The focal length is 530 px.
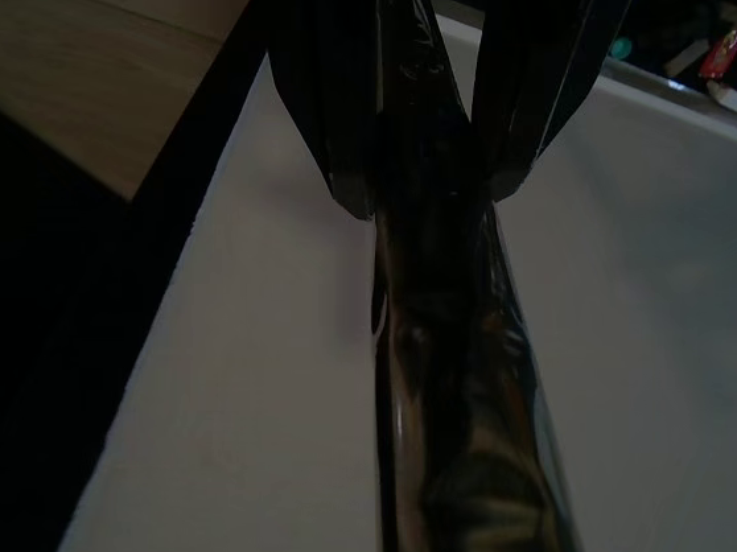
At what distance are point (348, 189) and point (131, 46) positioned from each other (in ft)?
2.803

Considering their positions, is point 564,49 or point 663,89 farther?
point 663,89

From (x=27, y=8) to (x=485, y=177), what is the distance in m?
0.936

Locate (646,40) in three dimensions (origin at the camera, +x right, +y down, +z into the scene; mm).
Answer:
(352, -299, 648)

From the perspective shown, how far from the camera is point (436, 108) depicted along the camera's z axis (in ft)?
0.293

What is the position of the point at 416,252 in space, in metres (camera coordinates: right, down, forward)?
(0.007, -0.003, 0.073)

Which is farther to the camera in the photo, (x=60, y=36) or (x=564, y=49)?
(x=60, y=36)

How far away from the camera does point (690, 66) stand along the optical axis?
2.261 ft

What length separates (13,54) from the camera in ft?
2.625

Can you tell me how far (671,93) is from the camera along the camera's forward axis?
0.668m

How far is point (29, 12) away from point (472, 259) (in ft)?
3.102

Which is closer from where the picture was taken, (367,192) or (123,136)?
(367,192)

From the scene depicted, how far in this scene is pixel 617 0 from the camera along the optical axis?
0.064 metres

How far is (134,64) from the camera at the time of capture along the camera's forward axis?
807 millimetres

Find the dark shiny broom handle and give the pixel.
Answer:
[455,382]

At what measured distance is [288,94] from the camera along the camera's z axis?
0.075 metres

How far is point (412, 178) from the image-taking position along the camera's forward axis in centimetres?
8.0

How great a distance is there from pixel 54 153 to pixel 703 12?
96.4cm
